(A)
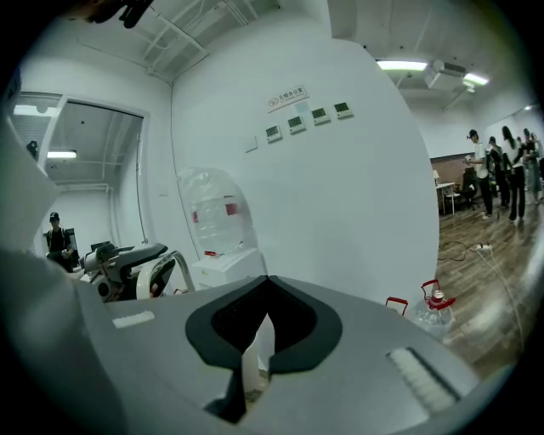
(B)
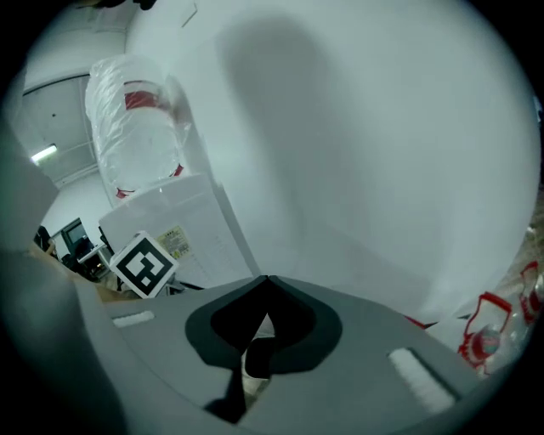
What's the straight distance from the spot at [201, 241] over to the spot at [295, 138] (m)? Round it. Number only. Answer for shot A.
0.70
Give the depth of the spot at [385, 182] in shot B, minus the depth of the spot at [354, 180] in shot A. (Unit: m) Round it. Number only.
-0.35
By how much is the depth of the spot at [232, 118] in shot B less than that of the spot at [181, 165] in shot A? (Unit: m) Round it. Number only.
0.71
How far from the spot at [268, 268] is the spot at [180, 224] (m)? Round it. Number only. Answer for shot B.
0.31
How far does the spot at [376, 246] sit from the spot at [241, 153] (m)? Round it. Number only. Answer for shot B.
0.35
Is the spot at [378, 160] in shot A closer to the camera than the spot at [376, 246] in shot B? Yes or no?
no
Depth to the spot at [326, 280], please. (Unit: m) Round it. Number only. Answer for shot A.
0.61
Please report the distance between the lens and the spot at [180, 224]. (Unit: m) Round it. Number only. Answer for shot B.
0.25
